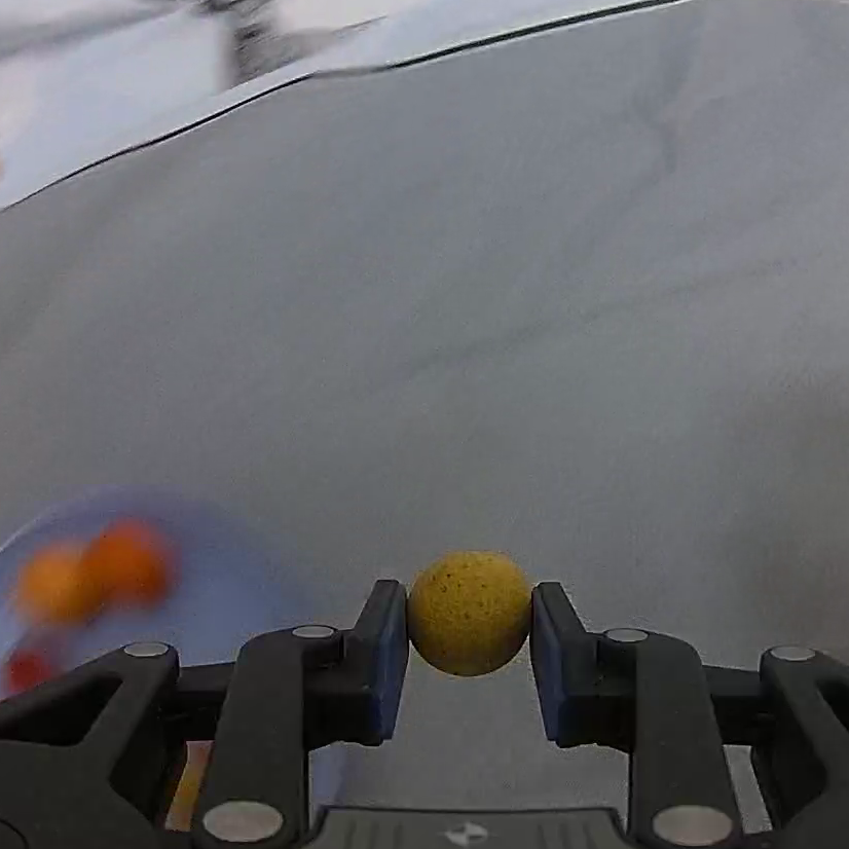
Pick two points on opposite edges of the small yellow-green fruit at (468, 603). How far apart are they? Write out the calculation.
Physical size ≈ 2.3 cm
Edges: (468, 552), (468, 675)
Size in the image = 675 − 552 = 123 px
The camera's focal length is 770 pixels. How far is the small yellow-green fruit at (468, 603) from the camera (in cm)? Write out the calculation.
Depth = focal length × physical size ÷ size in the image = 770 × 2.3 ÷ 123 = 14.4 cm
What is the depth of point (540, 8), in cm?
44.1
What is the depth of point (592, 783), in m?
0.27
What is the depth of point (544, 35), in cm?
43.1
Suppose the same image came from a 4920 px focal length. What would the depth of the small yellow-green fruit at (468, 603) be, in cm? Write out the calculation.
Depth = focal length × physical size ÷ size in the image = 4920 × 2.3 ÷ 123 = 92.0 cm
